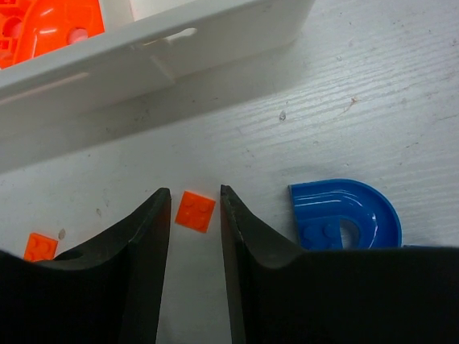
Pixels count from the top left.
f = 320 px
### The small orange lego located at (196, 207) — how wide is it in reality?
1.6 cm

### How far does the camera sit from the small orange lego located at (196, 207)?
15.5 cm

